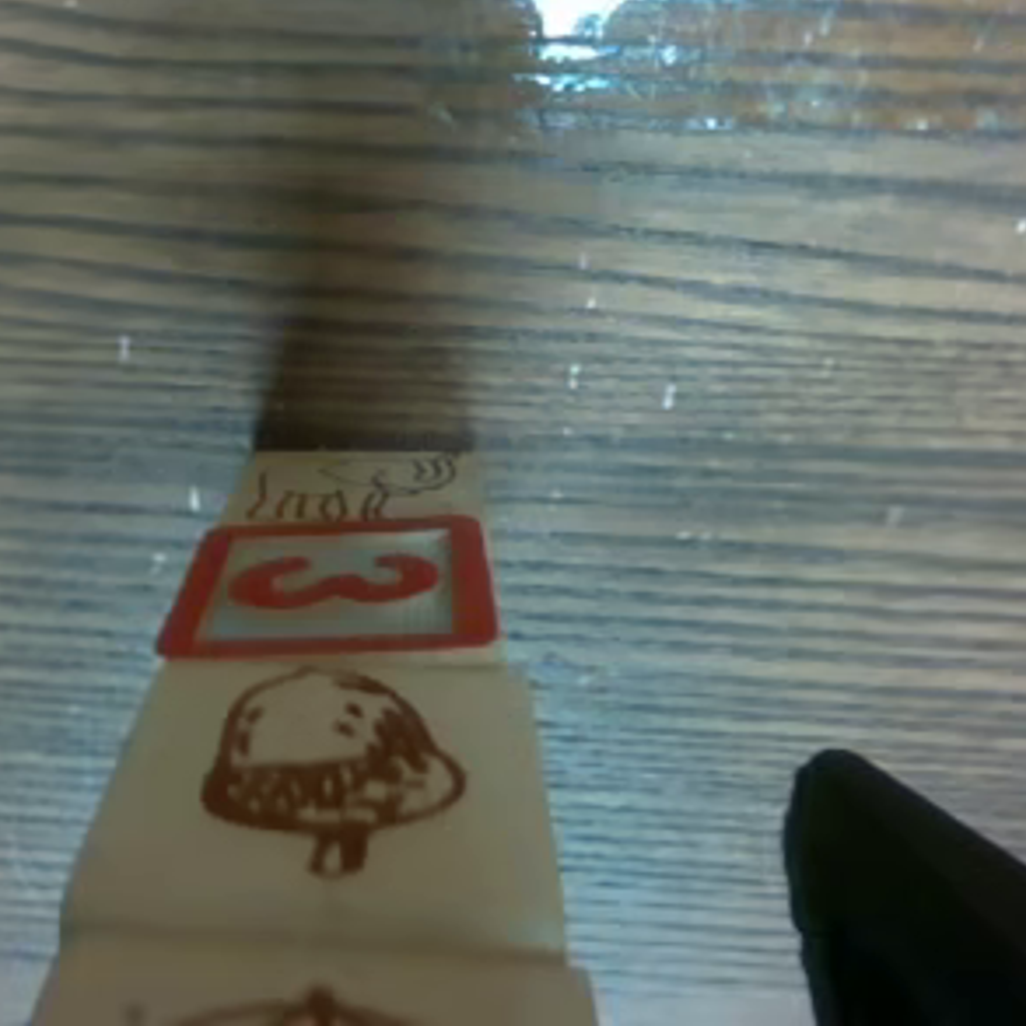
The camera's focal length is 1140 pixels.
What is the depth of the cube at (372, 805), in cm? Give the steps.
Real size ≈ 3.1 cm
Edges: (104, 795), (548, 812)
Size in the image = sqrt((548 - 104)^2 + (812 - 795)^2) = 444 px
Depth = focal length * real size / size in the image = 1140 * 3.1 / 444 = 8.0 cm
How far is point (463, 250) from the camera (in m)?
0.15
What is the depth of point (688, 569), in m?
0.16
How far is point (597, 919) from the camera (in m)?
0.17
